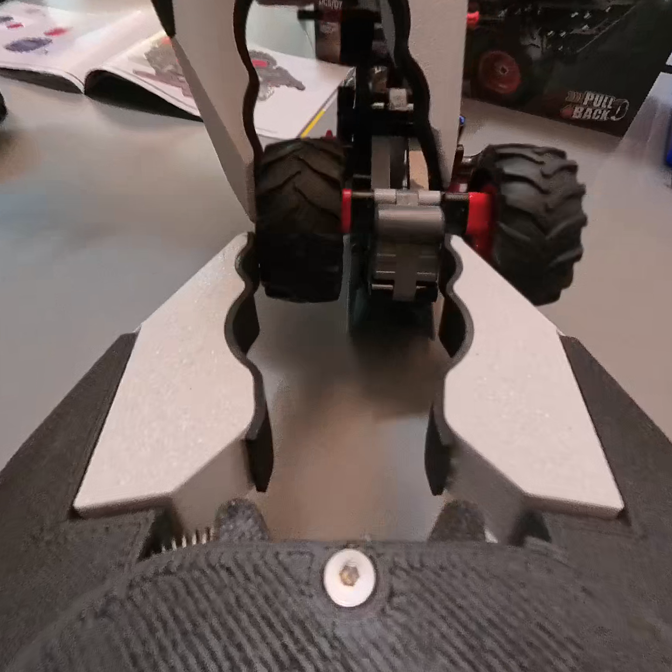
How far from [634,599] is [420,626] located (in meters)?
0.027

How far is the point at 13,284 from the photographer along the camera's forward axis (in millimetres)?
225

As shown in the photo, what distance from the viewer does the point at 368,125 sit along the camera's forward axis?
0.172 meters

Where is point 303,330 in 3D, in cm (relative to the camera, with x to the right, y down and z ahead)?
(-1.5, -0.5, 20.9)

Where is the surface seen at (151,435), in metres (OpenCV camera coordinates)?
(-0.029, 0.015, 0.074)

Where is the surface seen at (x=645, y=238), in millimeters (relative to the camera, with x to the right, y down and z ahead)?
(180, -59, 241)

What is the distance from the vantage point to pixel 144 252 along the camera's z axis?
237 mm

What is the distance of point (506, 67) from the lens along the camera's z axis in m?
0.293

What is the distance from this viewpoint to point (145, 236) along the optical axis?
24.3 centimetres

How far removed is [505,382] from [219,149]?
122 mm

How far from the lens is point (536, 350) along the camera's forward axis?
87 millimetres

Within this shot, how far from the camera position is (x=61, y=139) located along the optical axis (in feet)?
0.963

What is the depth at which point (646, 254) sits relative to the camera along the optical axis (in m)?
0.234

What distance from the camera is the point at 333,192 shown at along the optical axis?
12.7 cm
